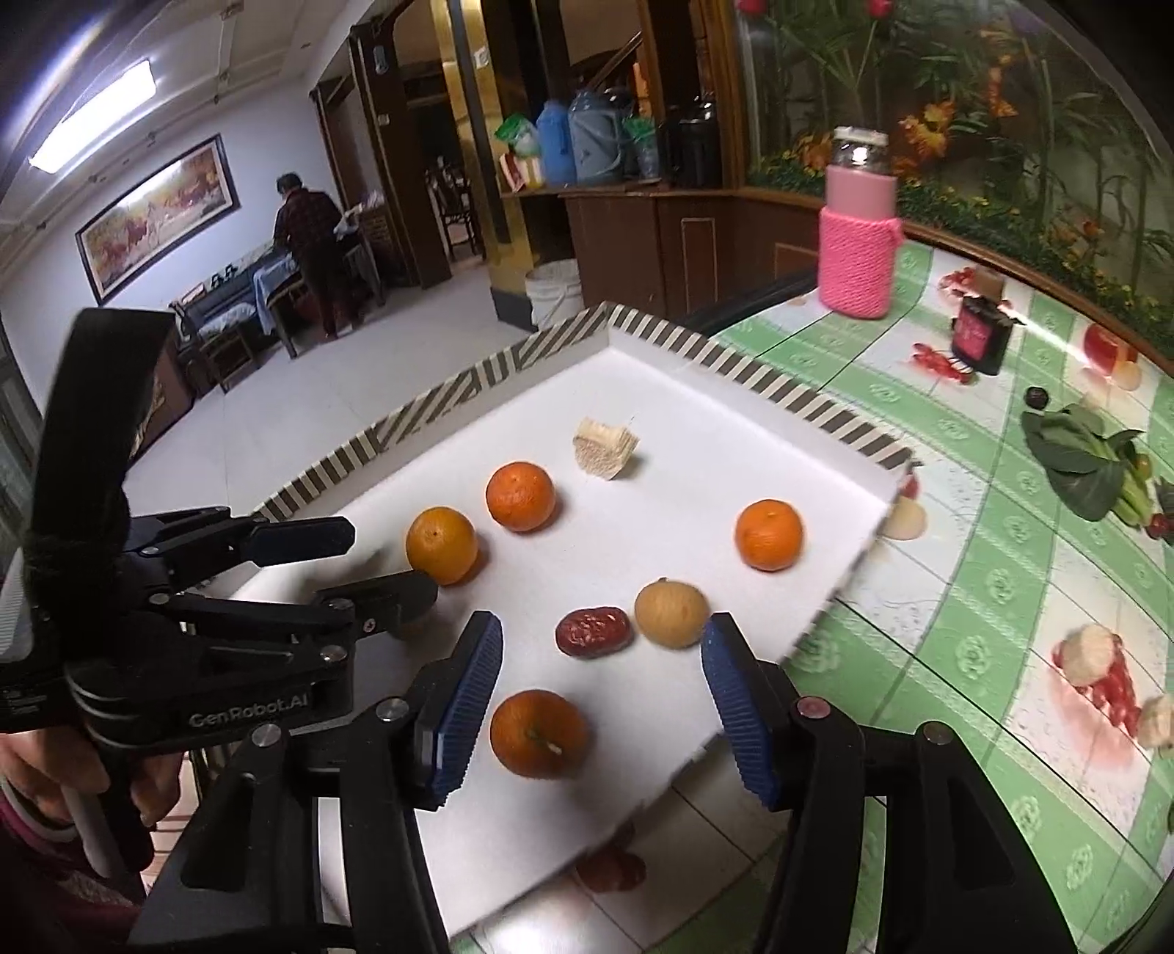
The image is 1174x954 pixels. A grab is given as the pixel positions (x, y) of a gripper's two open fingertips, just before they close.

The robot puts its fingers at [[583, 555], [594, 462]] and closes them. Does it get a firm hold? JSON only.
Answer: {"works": false, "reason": "misses"}

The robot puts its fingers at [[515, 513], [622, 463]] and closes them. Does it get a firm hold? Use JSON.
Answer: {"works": false, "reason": "finger_hits_object"}

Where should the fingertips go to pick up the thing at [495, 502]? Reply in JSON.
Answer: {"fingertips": [[471, 526], [577, 492]]}

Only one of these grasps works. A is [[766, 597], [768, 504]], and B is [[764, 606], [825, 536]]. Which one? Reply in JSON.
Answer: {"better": "A", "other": "slips"}

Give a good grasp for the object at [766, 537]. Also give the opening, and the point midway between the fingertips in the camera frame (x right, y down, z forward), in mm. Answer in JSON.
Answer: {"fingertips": [[710, 527], [822, 566]], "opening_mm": 53, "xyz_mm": [73, 18, 188]}

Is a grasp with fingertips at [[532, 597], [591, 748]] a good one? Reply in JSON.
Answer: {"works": false, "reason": "slips"}

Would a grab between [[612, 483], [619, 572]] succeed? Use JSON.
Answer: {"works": false, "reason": "misses"}

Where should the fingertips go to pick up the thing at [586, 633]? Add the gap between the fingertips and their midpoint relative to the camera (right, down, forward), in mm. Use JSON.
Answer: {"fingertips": [[524, 629], [739, 621]], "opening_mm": 85, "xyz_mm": [13, 47, 171]}

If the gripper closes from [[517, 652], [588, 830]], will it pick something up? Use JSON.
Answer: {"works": true}

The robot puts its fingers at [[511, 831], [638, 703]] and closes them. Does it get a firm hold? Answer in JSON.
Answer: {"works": false, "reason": "slips"}

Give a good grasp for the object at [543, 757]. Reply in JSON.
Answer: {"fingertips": [[489, 787], [595, 688]]}

